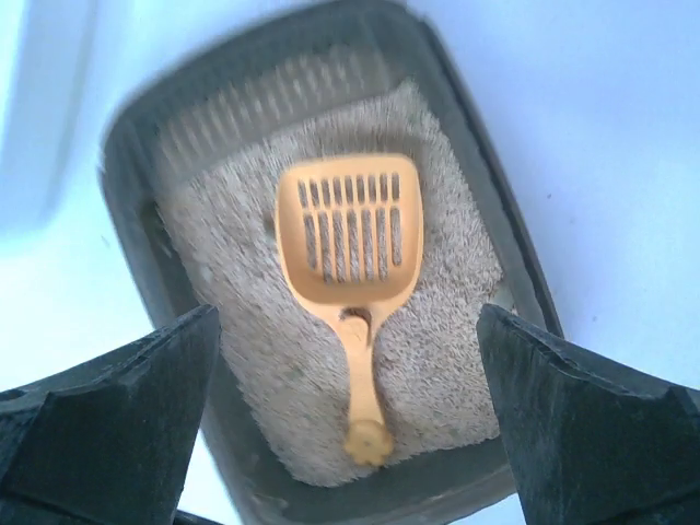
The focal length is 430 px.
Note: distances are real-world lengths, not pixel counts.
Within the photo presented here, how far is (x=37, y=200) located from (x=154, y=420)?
354 millimetres

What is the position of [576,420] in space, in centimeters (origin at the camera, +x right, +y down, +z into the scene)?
(4.3, 3.0, 8.1)

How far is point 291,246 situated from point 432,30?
17.4cm

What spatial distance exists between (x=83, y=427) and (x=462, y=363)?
298 millimetres

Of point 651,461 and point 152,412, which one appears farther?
point 152,412

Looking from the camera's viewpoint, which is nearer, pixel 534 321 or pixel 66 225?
pixel 534 321

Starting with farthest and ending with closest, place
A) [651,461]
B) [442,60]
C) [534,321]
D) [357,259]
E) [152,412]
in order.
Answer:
[357,259] → [534,321] → [442,60] → [152,412] → [651,461]

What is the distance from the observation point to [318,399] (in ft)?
1.140

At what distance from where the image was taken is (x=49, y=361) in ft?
1.239

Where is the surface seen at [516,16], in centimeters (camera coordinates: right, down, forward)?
(12.6, -18.9, 32.6)

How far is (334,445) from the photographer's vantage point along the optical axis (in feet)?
1.135

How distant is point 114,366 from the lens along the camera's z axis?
89 mm

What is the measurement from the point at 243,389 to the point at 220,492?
0.111m

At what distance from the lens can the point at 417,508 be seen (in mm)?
295

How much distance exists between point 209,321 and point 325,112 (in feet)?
0.685

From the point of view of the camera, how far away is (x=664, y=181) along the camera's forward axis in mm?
330

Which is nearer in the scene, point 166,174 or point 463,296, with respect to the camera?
point 166,174

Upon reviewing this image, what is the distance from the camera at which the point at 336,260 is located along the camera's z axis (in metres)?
0.332

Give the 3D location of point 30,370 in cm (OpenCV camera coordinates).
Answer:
(-29.0, 9.7, 38.0)

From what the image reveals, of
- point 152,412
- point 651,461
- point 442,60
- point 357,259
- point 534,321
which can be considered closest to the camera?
point 651,461

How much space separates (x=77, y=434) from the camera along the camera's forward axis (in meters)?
0.067

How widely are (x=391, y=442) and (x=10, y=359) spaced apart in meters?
0.345

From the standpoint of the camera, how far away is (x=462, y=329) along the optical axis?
32.9 centimetres
